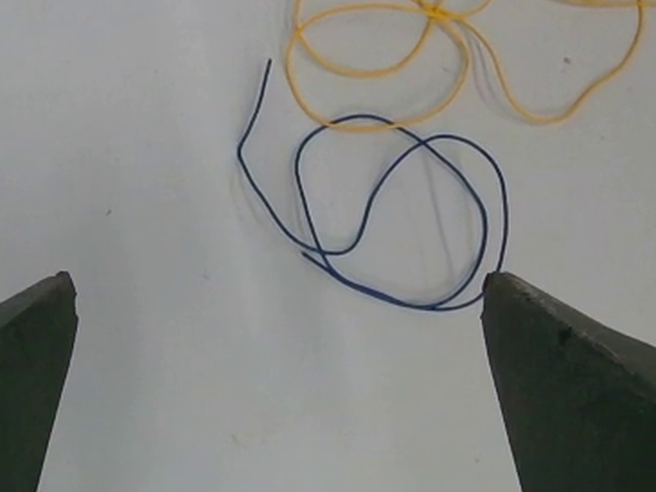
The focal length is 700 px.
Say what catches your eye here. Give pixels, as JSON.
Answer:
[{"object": "dark blue cable", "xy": [423, 304]}]

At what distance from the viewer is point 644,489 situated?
0.288 ft

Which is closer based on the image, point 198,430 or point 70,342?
point 70,342

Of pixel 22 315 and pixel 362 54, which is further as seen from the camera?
pixel 362 54

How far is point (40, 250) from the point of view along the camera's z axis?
0.33 meters

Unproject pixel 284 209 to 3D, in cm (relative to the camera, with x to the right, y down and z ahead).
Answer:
(-2.2, -1.9, 35.1)

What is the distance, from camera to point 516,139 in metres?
0.38

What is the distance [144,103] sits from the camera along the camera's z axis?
0.34 m

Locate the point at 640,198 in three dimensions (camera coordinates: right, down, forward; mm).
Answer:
(167, -26, 384)

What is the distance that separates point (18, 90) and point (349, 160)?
6.65 inches

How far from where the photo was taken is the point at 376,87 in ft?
1.20

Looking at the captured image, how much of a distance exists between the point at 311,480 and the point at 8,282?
17.2 centimetres

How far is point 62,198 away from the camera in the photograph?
333 mm

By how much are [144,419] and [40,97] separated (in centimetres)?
16.5

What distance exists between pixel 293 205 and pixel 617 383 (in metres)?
0.27

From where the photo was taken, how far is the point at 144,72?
34.6 centimetres

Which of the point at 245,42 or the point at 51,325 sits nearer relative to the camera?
the point at 51,325

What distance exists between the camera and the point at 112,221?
336 mm
